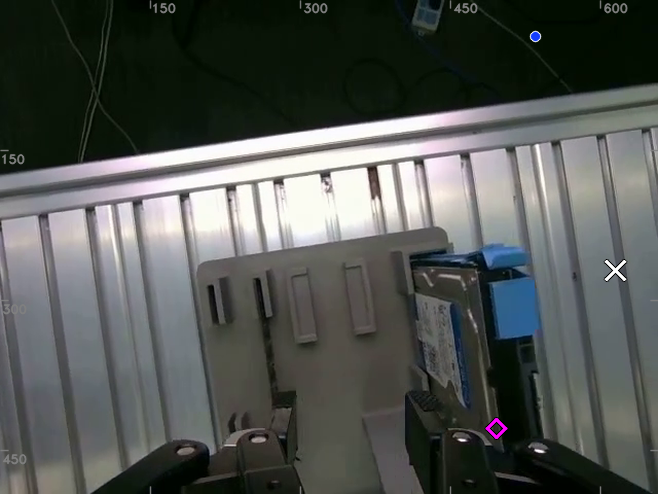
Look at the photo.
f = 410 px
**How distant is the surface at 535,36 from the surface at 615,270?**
Approximately 43.6 in.

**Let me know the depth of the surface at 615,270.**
Approximately 13.5 in.

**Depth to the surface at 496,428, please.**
Approximately 7.4 in.

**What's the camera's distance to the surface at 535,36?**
Approximately 46.1 in.

